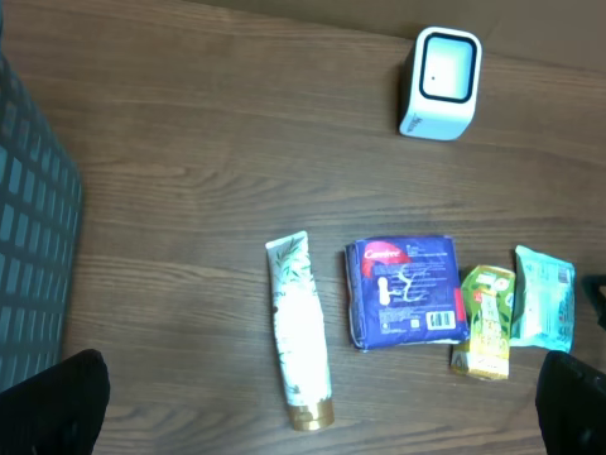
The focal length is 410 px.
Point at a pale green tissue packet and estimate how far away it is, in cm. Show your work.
Position in the image: (543, 327)
Edge pixels: (541, 346), (546, 256)
Size in the image = √((546 − 541)² + (346 − 256)²) = 90 px
Actual size ≈ 12.2 cm
Distance = focal length × actual size / size in the image = 410 × 12.2 / 90 = 55.6 cm
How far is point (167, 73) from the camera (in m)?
0.55
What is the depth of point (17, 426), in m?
0.07
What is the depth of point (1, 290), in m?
0.30
